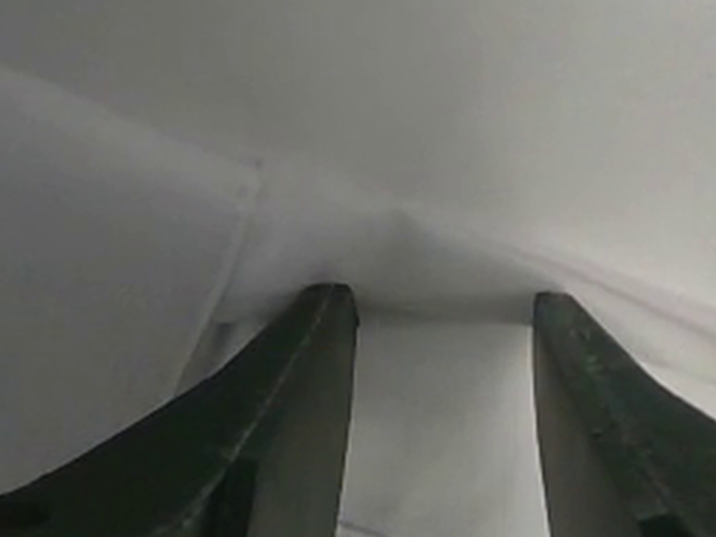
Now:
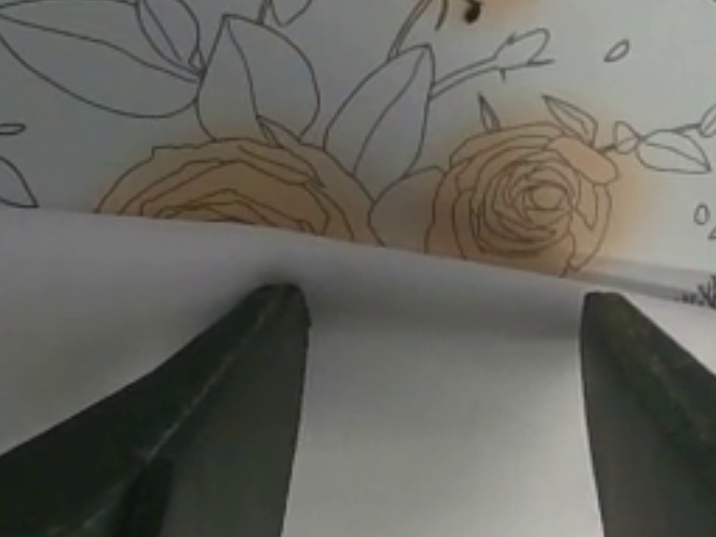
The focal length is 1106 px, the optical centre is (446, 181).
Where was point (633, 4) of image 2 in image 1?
out of view
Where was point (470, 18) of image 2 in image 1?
out of view
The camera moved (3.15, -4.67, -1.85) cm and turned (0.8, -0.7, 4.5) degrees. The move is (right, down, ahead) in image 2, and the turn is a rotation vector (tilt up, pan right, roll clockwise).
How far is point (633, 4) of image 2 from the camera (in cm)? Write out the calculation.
Same point in image 1: out of view, so can't triangulate
Depth ≈ 14.4 cm
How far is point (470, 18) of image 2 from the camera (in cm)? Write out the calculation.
Same point in image 1: out of view, so can't triangulate
Depth ≈ 14.0 cm
